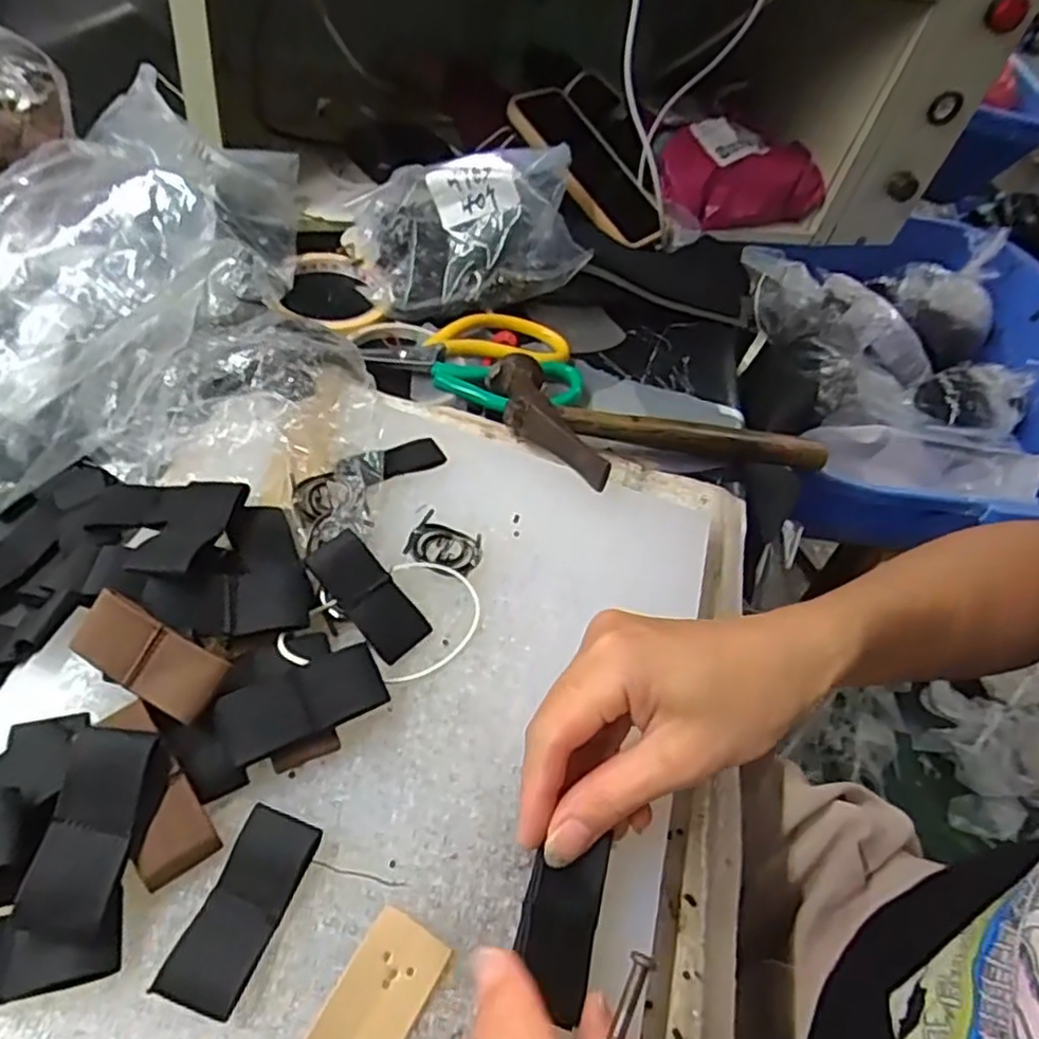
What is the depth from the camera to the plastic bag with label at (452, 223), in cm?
54.6
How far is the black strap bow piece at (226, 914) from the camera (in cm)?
24.5
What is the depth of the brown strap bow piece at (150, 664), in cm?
27.0
